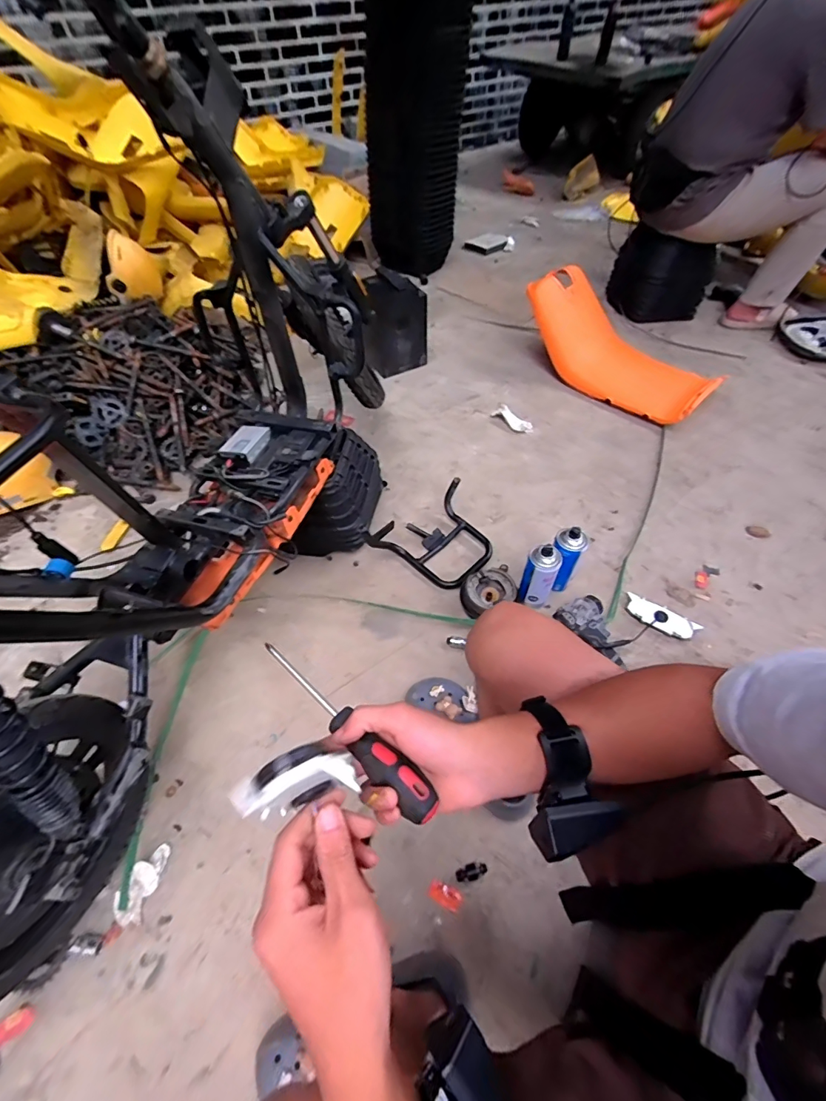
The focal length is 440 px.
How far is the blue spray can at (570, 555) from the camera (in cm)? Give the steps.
Opposite edges: (584, 533), (552, 590)
Actual span ≈ 14.1 cm
Span in the image = √((584 - 552)² + (590 - 533)²) = 65 px
Depth = focal length × actual span / span in the image = 440 × 14.1 / 65 = 95.4 cm
